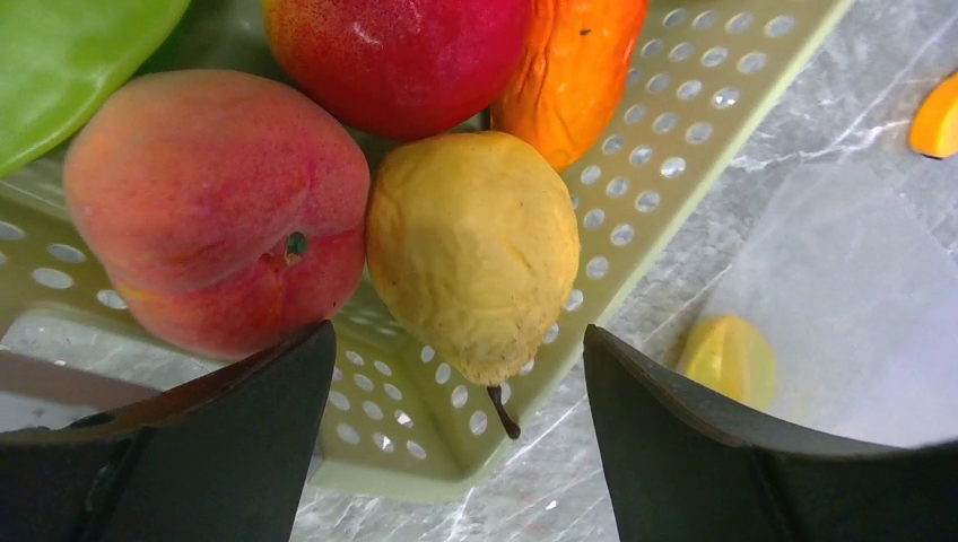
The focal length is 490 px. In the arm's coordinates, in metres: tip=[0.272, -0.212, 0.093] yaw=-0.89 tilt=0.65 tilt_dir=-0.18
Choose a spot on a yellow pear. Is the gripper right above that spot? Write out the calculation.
Yellow pear: at (472, 254)
Going straight down, the gripper lands at: (457, 331)
Error right in the picture ~ 0.002 m
Error up in the picture ~ 0.027 m
Picture right, in the arm's axes = (cos(yaw), sin(yaw)) = (cos(-0.89), sin(-0.89)) = (0.629, -0.777)
Picture up, in the arm's axes = (-sin(yaw), cos(yaw)) = (0.777, 0.629)
Move = error right * picture right + error up * picture up = 0.002 * (0.629, -0.777) + 0.027 * (0.777, 0.629) = (0.022, 0.015) m
Target = tip + move = (0.272, -0.212) + (0.022, 0.015) = (0.294, -0.197) m
Distance to move = sqrt(0.022**2 + 0.015**2) = 0.027 m
Lined up (within 0.02 m)? 0.027 >= 0.02, so no
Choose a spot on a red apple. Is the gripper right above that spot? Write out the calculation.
Red apple: at (397, 51)
Going straight down, the gripper lands at: (457, 331)
Error right in the picture ~ -0.010 m
Error up in the picture ~ 0.077 m
Picture right, in the arm's axes = (cos(yaw), sin(yaw)) = (cos(-0.89), sin(-0.89)) = (0.629, -0.777)
Picture up, in the arm's axes = (-sin(yaw), cos(yaw)) = (0.777, 0.629)
Move = error right * picture right + error up * picture up = -0.010 * (0.629, -0.777) + 0.077 * (0.777, 0.629) = (0.054, 0.056) m
Target = tip + move = (0.272, -0.212) + (0.054, 0.056) = (0.326, -0.156) m
Distance to move = sqrt(0.054**2 + 0.056**2) = 0.078 m
Lined up (within 0.02 m)? 0.078 >= 0.02, so no
